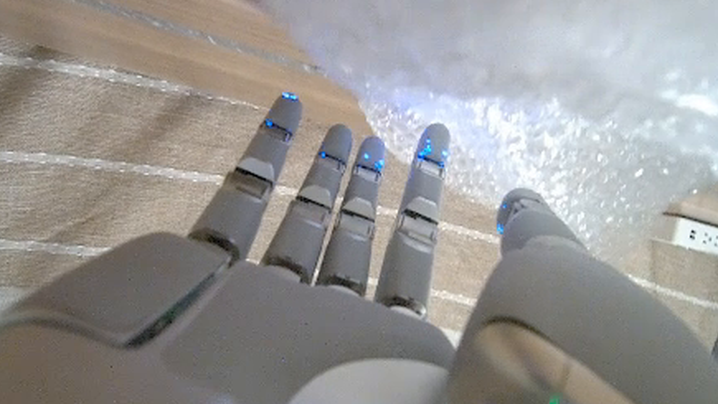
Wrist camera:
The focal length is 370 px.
The surface at (284, 66) vs the surface at (243, 117): is the first one farther from the camera? Yes or no? no
Is the surface at (169, 187) more distant from the camera than 760 mm? Yes or no? no
how far away is the surface at (93, 68) from the camera in this shot
Report lengths in millimeters. approximately 474 mm
So how far away from us is the surface at (139, 68) in this picture? Report lengths in millimeters. approximately 440 mm
which one is more distant the surface at (170, 28) or the surface at (449, 281) the surface at (449, 281)
